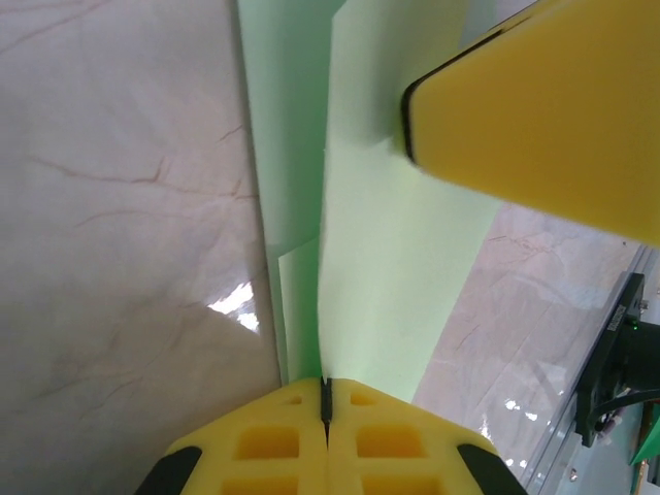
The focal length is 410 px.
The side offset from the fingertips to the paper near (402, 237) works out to 20 mm to the right.
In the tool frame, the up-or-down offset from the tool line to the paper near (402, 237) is 28 mm up.
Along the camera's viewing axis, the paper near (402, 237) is 106 mm out.
